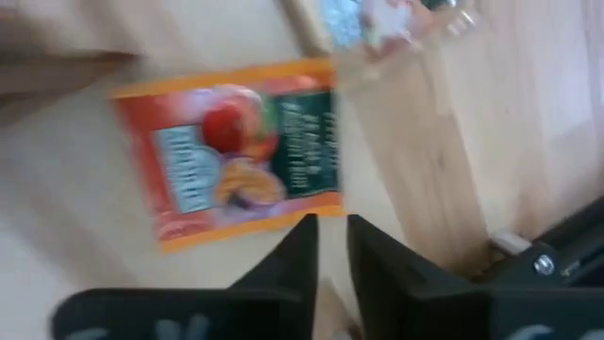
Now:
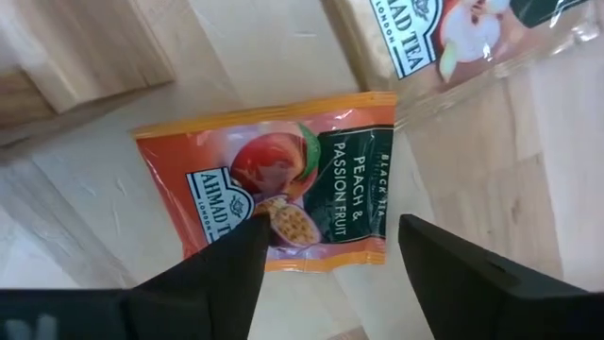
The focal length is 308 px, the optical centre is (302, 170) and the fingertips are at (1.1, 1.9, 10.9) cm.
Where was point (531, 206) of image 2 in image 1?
[452, 156]
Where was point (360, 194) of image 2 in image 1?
[315, 150]
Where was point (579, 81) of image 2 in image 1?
[475, 54]
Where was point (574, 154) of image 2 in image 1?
[477, 113]
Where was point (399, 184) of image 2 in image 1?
[348, 142]
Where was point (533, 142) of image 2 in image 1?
[447, 103]
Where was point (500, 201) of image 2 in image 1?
[428, 153]
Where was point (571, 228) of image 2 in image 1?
[483, 173]
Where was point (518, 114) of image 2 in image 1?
[434, 82]
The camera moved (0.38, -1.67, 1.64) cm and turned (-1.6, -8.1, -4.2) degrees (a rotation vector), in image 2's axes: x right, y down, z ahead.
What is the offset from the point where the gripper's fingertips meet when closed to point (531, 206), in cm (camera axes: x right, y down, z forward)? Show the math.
In image 1: (452, 156)
Lens distortion: small
Without the rotation = (452, 156) rotated by (1.6, 8.1, 4.2) degrees = (512, 159)
Disparity in y = 159 - 206 = -47 px
Pixels from centre = 159 - 170 = -11 px
Depth = (focal length * move down - pixels from centre * move ahead) / disparity = (308 * (-1.67) - (-11) * 1.64) / (-47) = (-514.36 - (-18.04)) / (-47) = -496.32 / (-47) = 10.6 cm
Right of the camera = (x - centre x) * depth / focal length = (531 - 302) * 10.6 / 308 = 7.9 cm
Down from the camera = (y - centre y) * depth / focal length = (206 - 170) * 10.6 / 308 = 1.2 cm
From the fingertips = (right, down, depth) - fingertips = (7.9, 1.2, 10.6) - (1.1, 1.9, 10.9) = (6.8, -0.7, -0.3) cm
Between the fingers? no
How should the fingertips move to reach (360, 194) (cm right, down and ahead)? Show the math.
In image 1: (315, 150)
Lens distortion: small
Without the rotation = (315, 150) rotated by (1.6, 8.1, 4.2) degrees = (361, 144)
Disparity in y = 144 - 194 = -50 px
Pixels from centre = 144 - 170 = -26 px
Depth = (focal length * move down - pixels from centre * move ahead) / disparity = (308 * (-1.67) - (-26) * 1.64) / (-50) = (-514.36 - (-42.64)) / (-50) = -471.72 / (-50) = 9.4 cm
Right of the camera = (x - centre x) * depth / focal length = (360 - 302) * 9.4 / 308 = 1.8 cm
Down from the camera = (y - centre y) * depth / focal length = (194 - 170) * 9.4 / 308 = 0.7 cm
From the fingertips = (right, down, depth) - fingertips = (1.8, 0.7, 9.4) - (1.1, 1.9, 10.9) = (0.7, -1.2, -1.5) cm
Between the fingers? maybe
